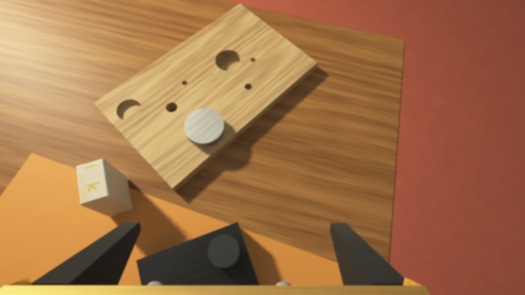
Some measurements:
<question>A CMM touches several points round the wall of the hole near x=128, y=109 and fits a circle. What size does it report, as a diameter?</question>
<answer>roughly 2.4 centimeters</answer>
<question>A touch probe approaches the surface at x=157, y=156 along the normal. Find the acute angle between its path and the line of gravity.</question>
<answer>roughly 0 deg</answer>
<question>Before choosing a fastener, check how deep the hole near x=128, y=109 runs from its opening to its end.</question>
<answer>roughly 0.5 centimeters</answer>
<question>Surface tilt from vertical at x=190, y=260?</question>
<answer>roughly 90 deg</answer>
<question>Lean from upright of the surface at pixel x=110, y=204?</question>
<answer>roughly 0 deg</answer>
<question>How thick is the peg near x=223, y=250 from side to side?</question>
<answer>roughly 2.2 centimeters</answer>
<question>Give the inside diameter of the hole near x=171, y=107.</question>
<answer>roughly 1.2 centimeters</answer>
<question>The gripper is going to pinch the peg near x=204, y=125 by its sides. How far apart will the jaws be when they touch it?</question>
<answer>roughly 3.8 centimeters</answer>
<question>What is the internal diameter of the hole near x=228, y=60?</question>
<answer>roughly 2.9 centimeters</answer>
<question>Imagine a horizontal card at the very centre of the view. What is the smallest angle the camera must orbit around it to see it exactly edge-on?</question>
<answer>roughly 67 deg</answer>
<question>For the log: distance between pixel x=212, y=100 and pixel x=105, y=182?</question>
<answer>roughly 13.0 centimeters</answer>
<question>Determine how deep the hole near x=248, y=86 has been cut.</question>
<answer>roughly 0.7 centimeters</answer>
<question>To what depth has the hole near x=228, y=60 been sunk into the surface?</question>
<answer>roughly 1.0 centimeters</answer>
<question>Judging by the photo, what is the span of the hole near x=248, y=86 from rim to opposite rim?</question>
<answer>roughly 0.8 centimeters</answer>
